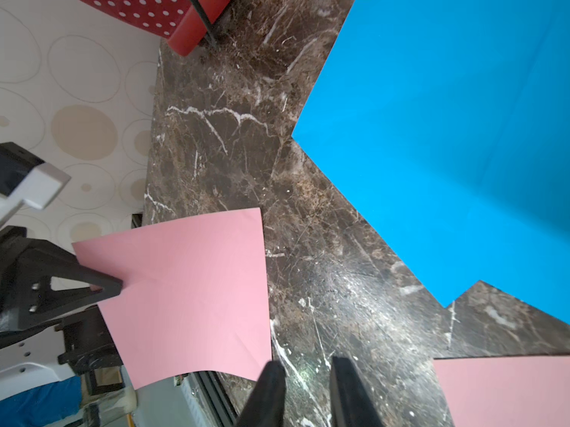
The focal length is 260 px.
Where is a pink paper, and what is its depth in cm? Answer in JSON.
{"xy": [188, 317], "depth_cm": 26.8}
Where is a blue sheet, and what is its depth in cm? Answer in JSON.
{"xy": [487, 119], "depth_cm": 14.4}
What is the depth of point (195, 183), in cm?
39.5
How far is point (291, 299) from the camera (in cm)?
26.2
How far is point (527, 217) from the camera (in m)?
0.134
